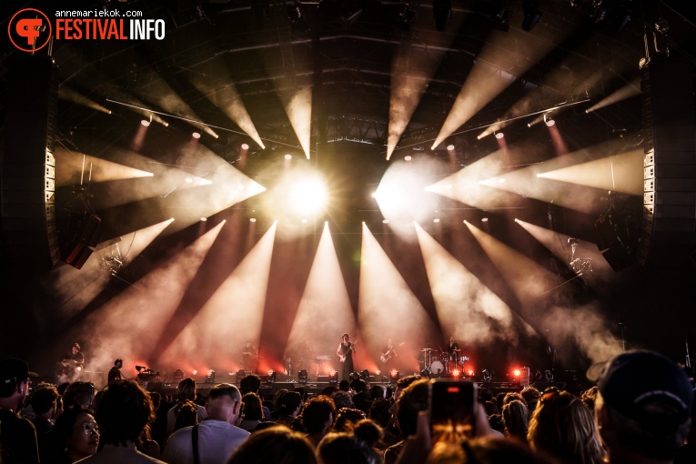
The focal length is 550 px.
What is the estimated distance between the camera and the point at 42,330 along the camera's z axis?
13062 mm

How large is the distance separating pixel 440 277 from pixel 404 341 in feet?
8.04

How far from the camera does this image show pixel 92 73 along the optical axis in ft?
34.7

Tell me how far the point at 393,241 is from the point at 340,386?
10682mm

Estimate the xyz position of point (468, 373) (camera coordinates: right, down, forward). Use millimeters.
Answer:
(3591, 4230, 16344)

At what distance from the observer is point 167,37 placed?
10883 mm

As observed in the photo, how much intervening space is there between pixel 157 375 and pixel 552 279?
10592 mm

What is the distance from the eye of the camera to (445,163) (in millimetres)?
14148

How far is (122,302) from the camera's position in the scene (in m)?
15.5

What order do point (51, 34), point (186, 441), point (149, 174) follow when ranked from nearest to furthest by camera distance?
1. point (186, 441)
2. point (51, 34)
3. point (149, 174)

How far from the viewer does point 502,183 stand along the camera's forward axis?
14.4 meters

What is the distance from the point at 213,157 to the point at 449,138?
6.13 meters

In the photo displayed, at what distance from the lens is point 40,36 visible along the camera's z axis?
8500 mm

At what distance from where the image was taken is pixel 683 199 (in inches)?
307

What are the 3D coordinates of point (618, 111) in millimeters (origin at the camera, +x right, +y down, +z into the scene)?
(5356, -2390, 10836)

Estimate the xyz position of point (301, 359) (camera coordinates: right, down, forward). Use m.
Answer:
(-1.51, 4.15, 17.73)

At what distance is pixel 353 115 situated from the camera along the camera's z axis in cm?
1538

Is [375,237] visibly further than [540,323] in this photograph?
Yes

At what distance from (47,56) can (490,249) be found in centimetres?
1279

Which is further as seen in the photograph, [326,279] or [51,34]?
[326,279]

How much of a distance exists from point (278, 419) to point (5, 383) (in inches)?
95.6

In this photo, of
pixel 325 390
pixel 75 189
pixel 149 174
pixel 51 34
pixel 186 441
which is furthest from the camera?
pixel 149 174

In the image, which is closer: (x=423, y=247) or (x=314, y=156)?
(x=314, y=156)
